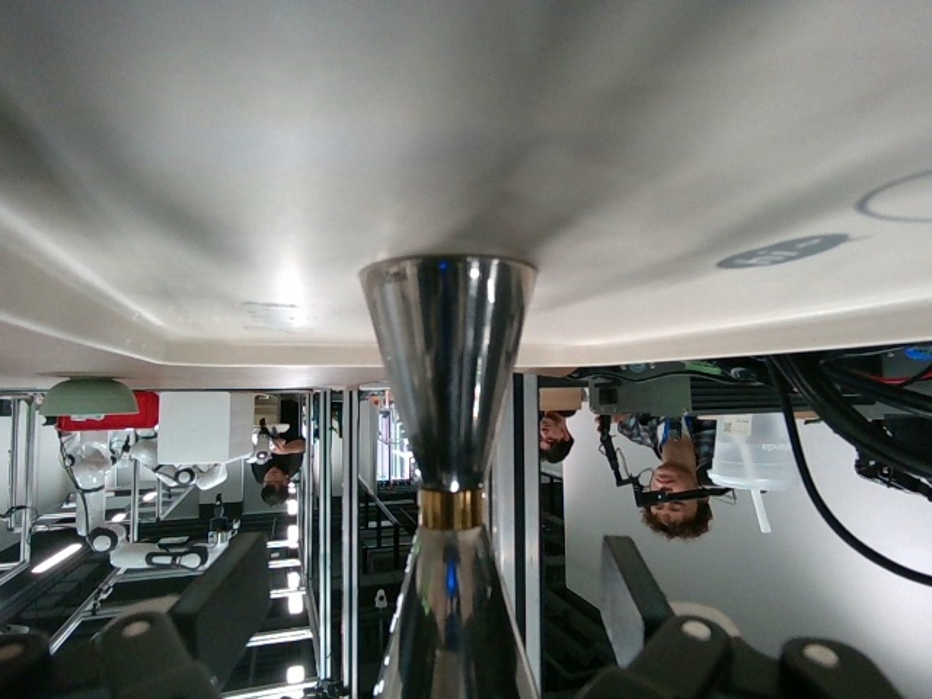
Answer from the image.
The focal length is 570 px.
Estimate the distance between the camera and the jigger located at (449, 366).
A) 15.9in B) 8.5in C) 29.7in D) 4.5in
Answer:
D
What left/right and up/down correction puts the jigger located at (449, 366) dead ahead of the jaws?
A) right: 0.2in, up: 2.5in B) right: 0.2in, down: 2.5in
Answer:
A
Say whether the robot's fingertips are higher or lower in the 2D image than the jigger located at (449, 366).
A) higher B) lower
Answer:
B
